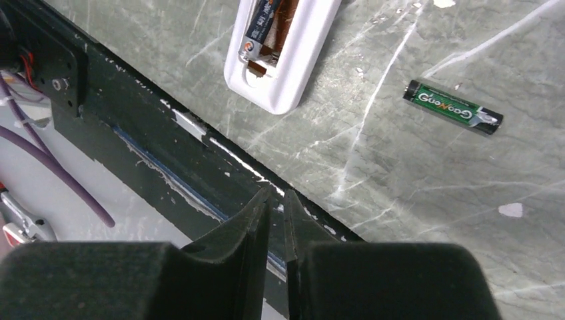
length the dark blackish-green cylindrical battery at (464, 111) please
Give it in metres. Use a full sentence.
The overall length of the dark blackish-green cylindrical battery at (464, 111) works out to 0.042 metres.
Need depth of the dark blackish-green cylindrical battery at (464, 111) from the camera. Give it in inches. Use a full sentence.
The camera sees the dark blackish-green cylindrical battery at (464, 111) at a depth of 5.1 inches.
